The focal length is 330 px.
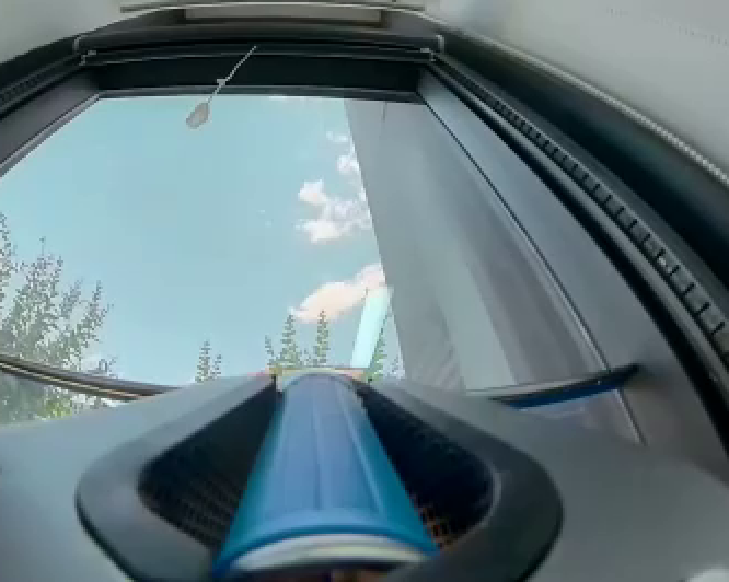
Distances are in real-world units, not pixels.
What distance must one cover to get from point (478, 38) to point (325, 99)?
29.7cm

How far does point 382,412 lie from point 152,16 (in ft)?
3.685

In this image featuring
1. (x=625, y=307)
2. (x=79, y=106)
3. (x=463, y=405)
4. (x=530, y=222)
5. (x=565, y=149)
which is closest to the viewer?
(x=463, y=405)

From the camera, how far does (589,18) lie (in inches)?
9.52

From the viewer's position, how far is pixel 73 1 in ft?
1.054

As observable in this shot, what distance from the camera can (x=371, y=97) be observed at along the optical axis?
21.77 inches

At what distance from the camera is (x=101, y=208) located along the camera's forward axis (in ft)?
1.199

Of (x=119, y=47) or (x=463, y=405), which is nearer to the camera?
(x=463, y=405)

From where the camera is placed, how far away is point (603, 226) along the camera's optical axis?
0.716ft

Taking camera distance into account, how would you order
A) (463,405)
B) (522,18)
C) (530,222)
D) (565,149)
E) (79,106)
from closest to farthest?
(463,405) → (565,149) → (530,222) → (522,18) → (79,106)

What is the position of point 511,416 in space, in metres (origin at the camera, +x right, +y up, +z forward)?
(0.037, -0.033, 0.083)

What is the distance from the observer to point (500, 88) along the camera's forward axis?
0.370 metres

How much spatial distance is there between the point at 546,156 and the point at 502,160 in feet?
0.208

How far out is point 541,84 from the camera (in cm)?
30.8

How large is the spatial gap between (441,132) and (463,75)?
97 mm

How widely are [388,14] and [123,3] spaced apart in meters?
0.849

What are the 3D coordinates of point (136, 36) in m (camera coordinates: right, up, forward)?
(-0.391, 0.425, 0.377)

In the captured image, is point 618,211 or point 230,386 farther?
point 618,211

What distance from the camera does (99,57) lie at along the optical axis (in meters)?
0.379

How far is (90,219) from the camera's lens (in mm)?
357

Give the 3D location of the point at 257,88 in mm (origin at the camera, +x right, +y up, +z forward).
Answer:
(-193, 365, 505)

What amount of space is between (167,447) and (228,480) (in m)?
0.034

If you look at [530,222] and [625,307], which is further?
[530,222]
